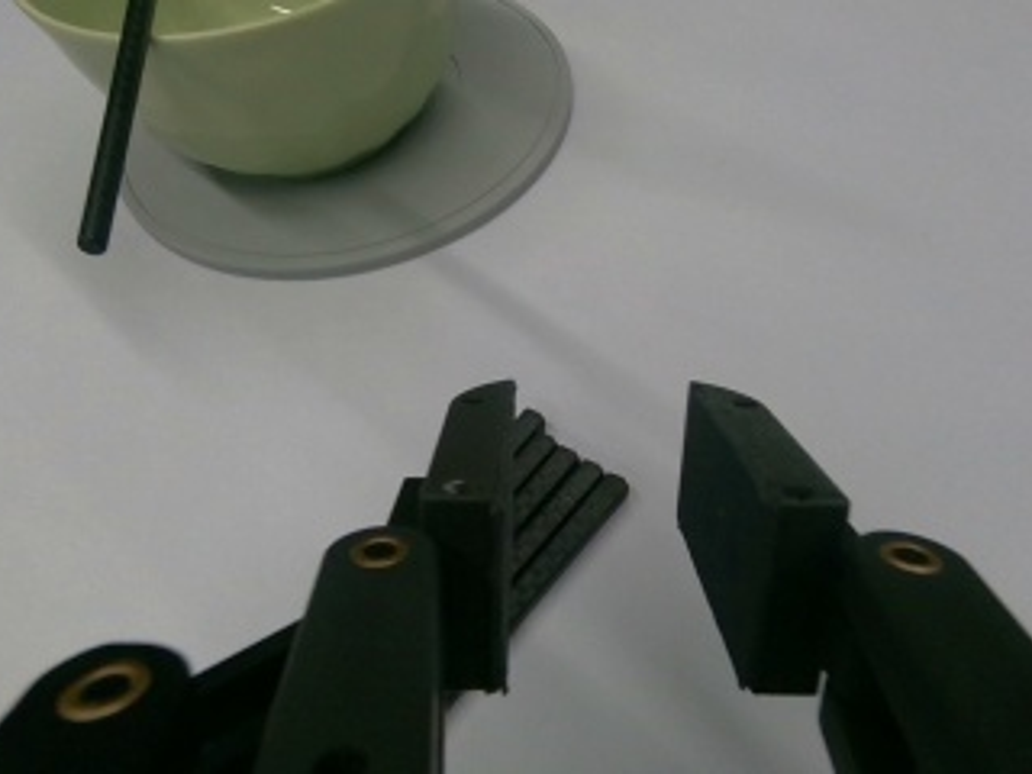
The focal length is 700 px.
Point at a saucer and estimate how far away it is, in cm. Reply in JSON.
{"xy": [349, 220], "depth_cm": 21.4}
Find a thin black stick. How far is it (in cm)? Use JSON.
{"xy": [101, 195], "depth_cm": 12.4}
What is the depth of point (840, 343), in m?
0.19
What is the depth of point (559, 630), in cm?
15.2
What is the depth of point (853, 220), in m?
0.21
